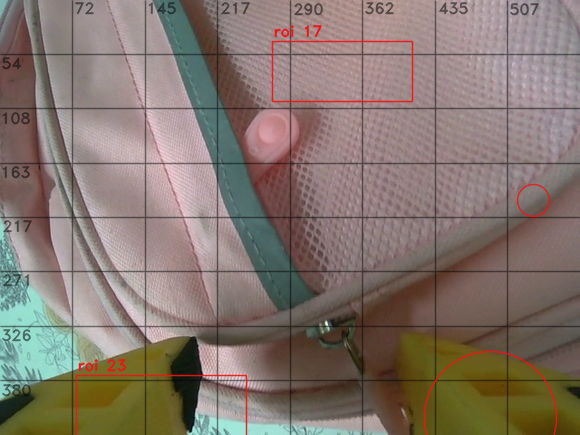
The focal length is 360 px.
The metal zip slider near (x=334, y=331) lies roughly 20 millimeters from the fingertips.
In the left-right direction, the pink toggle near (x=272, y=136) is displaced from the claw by 6 millimeters left.
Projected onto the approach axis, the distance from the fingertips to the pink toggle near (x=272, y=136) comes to 17 millimeters.
